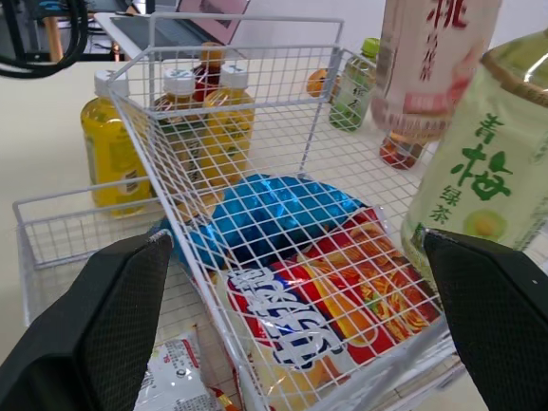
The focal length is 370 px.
### How far back from the lens is the surface at (519, 288)?
A: 13 centimetres B: 7 centimetres
B

### How far is the surface at (462, 54) from the surface at (519, 288)?
A: 17 centimetres B: 8 centimetres
A

### Would you say the surface at (118, 225) lies more than 72 centimetres from where the camera is?
A: Yes B: No
B

### Distance of the surface at (377, 122) from the lens?
A: 14 centimetres B: 8 centimetres C: 24 centimetres D: 41 centimetres
C

### farther from camera: the surface at (301, 226) or the surface at (537, 400)?
A: the surface at (537, 400) B: the surface at (301, 226)
B

### Camera distance of the surface at (462, 54)?
A: 9 centimetres B: 44 centimetres C: 97 centimetres D: 20 centimetres
D

